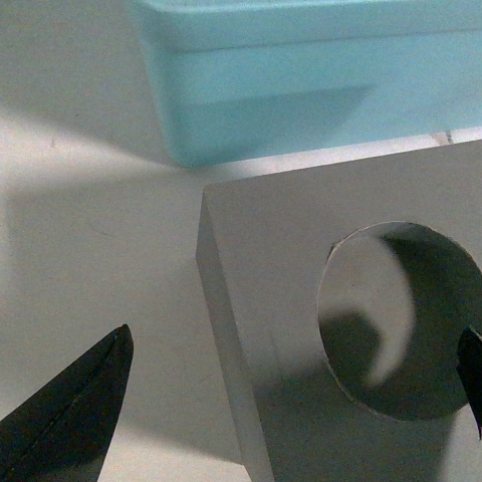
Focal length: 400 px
Q: Say whether the blue box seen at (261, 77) is less than 200 millimeters from the pincer tips. (yes/no)
A: Yes.
